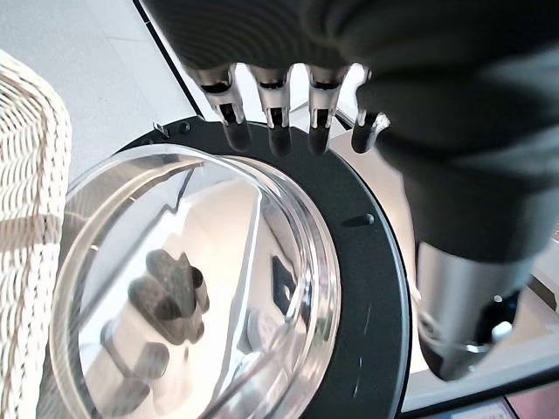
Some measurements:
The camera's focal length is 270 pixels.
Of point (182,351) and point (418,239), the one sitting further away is point (182,351).
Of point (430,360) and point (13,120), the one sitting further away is point (13,120).
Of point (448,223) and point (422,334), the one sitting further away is point (422,334).
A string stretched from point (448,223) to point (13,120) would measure 30.9 centimetres.
